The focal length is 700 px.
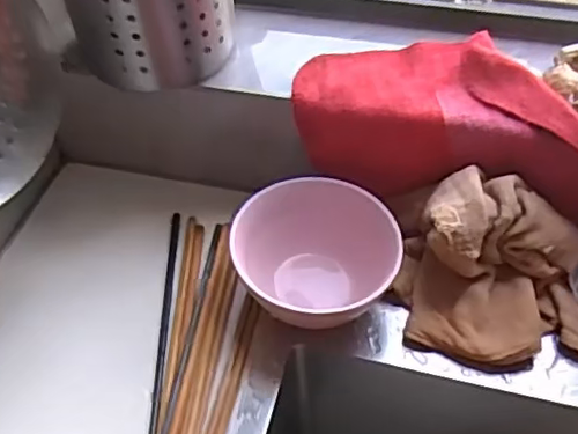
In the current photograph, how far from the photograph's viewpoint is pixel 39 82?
0.431 meters

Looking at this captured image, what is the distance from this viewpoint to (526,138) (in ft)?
1.589

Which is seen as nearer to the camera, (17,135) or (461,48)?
(17,135)

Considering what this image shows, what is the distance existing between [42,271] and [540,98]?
1.405ft

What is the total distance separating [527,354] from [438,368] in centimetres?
6.0

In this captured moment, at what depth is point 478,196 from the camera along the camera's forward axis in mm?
476

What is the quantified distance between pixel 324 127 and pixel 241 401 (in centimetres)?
20.2

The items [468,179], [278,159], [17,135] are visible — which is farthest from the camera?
[278,159]

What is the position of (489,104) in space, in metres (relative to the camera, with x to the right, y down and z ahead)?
(0.140, -0.079, 0.495)

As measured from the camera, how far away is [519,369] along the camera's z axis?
498mm

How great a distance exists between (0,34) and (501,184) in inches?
13.49

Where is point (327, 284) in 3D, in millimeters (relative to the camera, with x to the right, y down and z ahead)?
(28, 49, 516)

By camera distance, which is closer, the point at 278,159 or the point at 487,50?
the point at 487,50

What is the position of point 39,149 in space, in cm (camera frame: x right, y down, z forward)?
(-16.1, -4.4, 44.6)

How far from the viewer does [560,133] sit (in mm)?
475

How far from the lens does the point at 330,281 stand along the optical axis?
1.692ft

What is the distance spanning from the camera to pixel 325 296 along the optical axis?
20.29 inches

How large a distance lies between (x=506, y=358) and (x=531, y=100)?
0.177 m

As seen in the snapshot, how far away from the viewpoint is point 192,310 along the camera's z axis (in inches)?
20.43

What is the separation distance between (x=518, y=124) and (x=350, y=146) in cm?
11.6

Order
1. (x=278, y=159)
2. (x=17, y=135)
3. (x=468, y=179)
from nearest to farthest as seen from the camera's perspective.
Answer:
(x=17, y=135), (x=468, y=179), (x=278, y=159)

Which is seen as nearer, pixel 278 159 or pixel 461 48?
pixel 461 48

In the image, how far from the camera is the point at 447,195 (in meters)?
0.491
